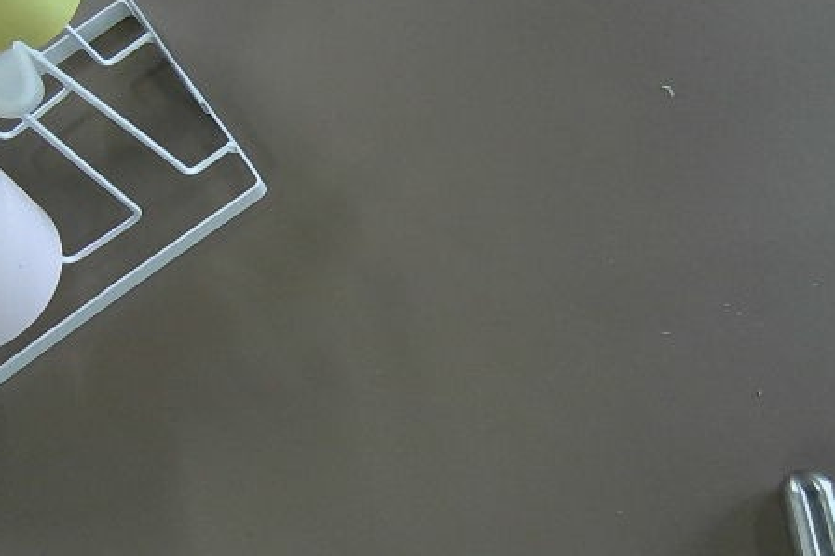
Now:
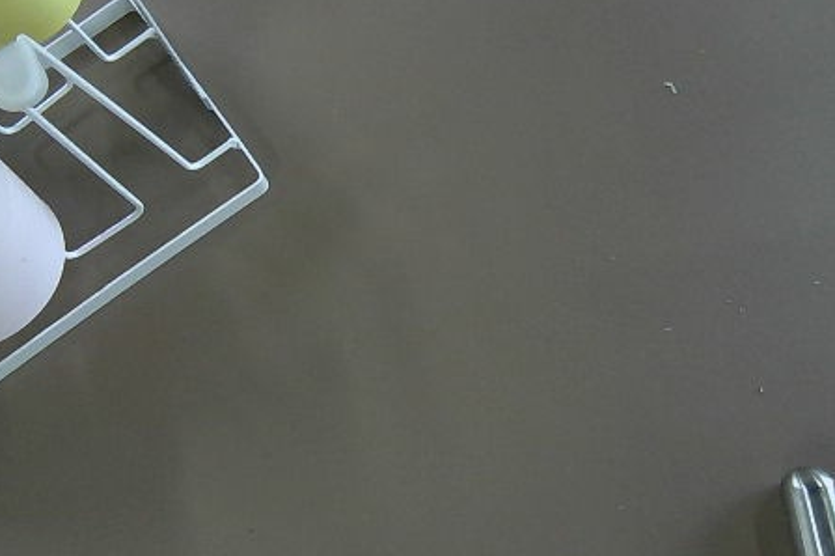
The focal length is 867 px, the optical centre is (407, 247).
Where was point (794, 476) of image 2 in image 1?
[793, 479]
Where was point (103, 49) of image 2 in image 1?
[100, 53]
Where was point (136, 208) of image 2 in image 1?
[134, 212]
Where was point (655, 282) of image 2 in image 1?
[652, 285]
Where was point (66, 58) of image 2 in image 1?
[62, 63]
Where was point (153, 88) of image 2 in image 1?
[151, 92]
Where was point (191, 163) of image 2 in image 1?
[188, 167]
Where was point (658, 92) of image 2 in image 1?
[656, 95]
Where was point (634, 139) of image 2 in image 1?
[632, 142]
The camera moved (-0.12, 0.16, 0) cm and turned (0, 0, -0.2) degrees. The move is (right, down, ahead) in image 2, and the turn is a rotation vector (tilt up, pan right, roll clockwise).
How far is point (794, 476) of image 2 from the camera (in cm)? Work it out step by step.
Match in image 1: (793, 479)
Lens distortion: small
With the camera's turn undone = (793, 479) rotated by (0, 0, 0.2) degrees = (792, 480)
Parallax in y = 480 - 476 = 4 px, too small to triangulate
Estimated depth ≈ 37.5 cm
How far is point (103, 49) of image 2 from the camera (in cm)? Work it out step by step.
Match in image 1: (100, 53)
Lens distortion: small
With the camera's turn undone = (100, 53) rotated by (0, 0, 0.2) degrees = (101, 52)
Parallax in y = 52 - 49 = 3 px, too small to triangulate
Estimated depth ≈ 46.2 cm
